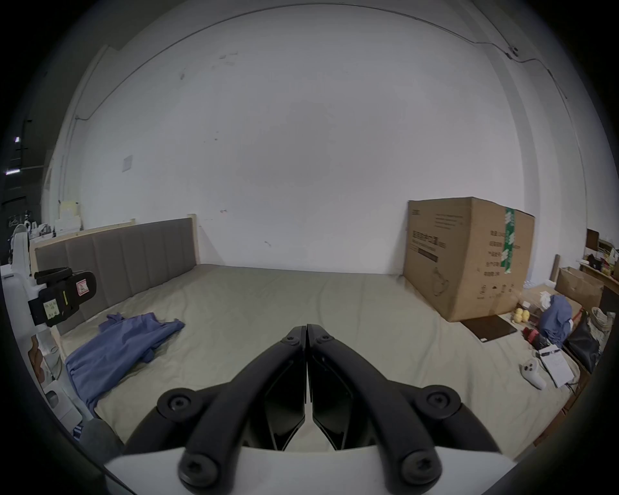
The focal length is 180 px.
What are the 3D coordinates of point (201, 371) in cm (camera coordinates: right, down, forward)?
(-28.0, 32.0, 35.0)

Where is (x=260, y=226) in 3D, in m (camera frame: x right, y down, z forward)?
(-0.329, -0.146, 1.186)

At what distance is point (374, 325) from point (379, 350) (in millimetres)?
133

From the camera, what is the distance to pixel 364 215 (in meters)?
1.11

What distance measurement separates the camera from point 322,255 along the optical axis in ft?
3.88

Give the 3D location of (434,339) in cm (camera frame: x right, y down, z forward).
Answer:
(42.5, 31.1, 48.1)

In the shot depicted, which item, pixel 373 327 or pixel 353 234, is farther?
pixel 353 234

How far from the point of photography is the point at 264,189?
113.4 centimetres

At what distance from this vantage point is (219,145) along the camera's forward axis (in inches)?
43.01

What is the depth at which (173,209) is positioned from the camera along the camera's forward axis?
1229 millimetres

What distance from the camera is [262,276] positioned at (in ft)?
3.47

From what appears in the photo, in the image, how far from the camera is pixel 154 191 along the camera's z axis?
1.21 m

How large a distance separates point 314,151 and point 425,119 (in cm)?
84.8

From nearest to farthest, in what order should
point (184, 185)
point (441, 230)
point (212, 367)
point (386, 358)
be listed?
1. point (212, 367)
2. point (386, 358)
3. point (441, 230)
4. point (184, 185)

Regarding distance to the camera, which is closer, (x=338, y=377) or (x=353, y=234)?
(x=338, y=377)

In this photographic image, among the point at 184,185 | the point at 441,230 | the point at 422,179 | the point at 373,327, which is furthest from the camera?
the point at 184,185

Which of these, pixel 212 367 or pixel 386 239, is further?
pixel 386 239

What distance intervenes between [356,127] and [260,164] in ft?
2.21

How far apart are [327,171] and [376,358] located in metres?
1.02

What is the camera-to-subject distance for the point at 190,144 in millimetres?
1105

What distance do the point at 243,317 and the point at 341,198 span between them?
2.837ft

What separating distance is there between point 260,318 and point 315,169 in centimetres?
90.2

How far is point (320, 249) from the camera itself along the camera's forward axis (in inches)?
46.29
